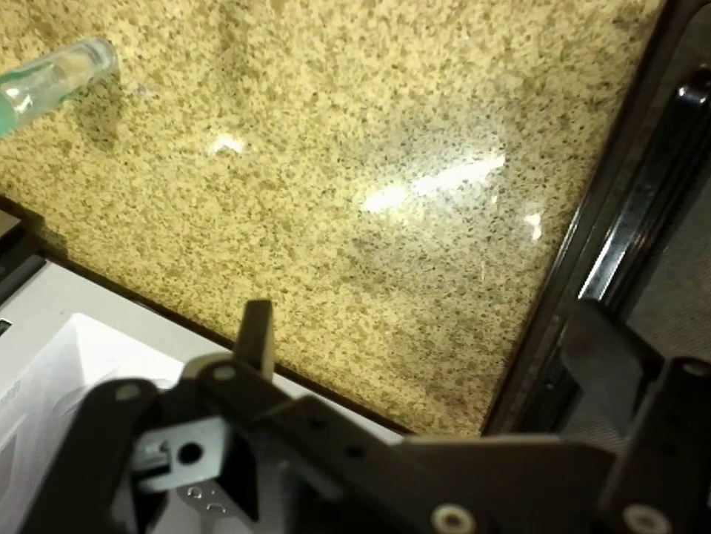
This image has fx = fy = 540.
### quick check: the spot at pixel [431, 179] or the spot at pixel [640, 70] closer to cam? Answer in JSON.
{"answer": "spot at pixel [640, 70]"}

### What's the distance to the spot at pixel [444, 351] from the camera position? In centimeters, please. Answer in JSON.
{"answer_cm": 42.6}

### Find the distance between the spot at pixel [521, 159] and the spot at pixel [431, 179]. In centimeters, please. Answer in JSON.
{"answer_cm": 5.3}

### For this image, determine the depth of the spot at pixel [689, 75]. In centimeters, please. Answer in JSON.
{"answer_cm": 26.1}

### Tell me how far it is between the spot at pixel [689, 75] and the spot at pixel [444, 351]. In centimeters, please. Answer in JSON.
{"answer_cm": 24.1}

